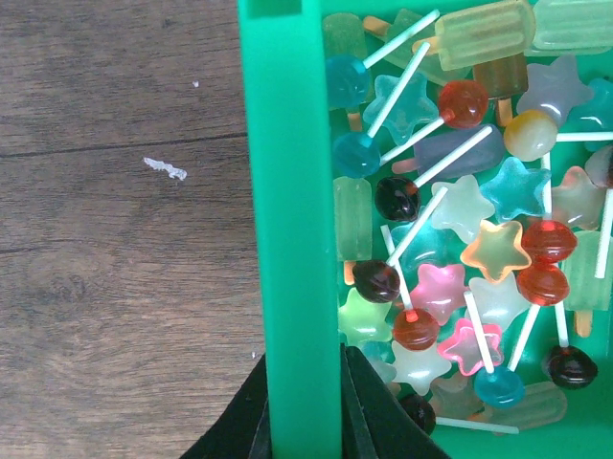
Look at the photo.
Q1. To get the tool pointing straight at the green tray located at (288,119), which way do I go and by how much?
A1. Shift 4 millimeters to the left and 64 millimeters up.

Q2. To get the tool pointing straight at the blue star candy located at (513,191), which way do I go and by how much?
A2. Shift 65 millimeters to the right and 33 millimeters up.

Q3. If the hand keeps moving straight where it points, how far until the fingertips are level with the blue star candy located at (513,191)?
A3. The blue star candy located at (513,191): 43 millimeters.

Q4. What's the camera's distance to the green tray?
A4. The depth is 54 millimeters.

